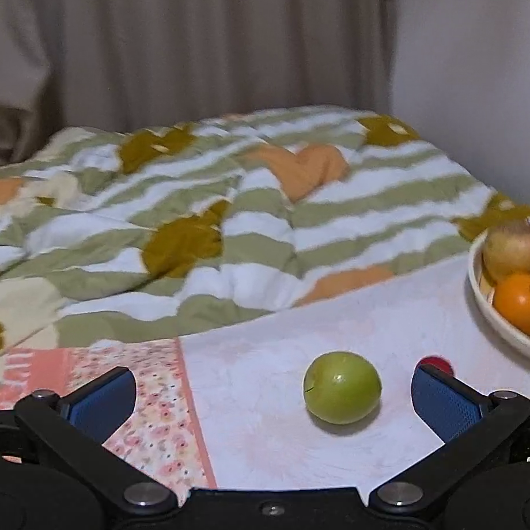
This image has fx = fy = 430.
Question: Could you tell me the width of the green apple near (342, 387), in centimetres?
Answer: approx. 5.5 cm

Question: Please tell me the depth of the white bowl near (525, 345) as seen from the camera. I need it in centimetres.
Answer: approx. 31.4 cm

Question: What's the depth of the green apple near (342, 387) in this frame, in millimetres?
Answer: approx. 281 mm

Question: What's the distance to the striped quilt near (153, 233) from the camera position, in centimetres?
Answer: approx. 78.6 cm

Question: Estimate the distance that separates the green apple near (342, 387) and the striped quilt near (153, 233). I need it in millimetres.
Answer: approx. 594 mm

